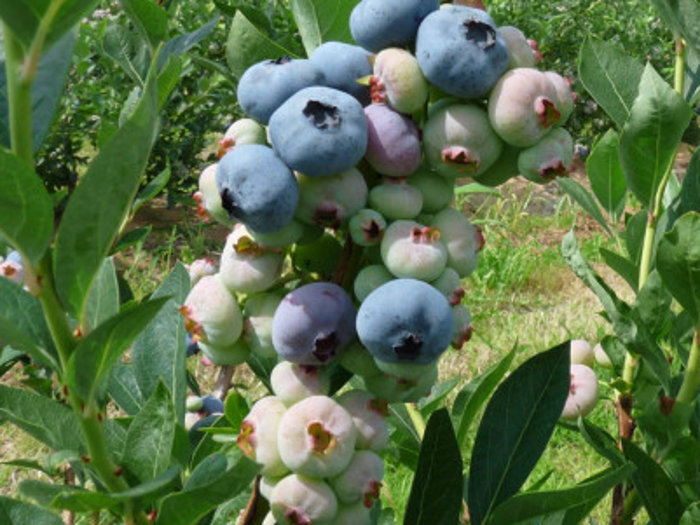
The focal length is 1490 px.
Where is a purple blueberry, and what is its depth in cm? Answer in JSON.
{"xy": [405, 321], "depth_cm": 25.7}
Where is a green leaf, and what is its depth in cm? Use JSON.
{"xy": [103, 203], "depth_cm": 23.1}
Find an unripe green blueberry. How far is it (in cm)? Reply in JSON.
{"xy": [264, 435], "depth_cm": 27.4}
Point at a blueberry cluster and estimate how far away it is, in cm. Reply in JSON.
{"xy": [360, 236], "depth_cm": 26.6}
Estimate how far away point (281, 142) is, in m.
0.26
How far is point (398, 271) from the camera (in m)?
0.27
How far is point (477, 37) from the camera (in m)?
0.27
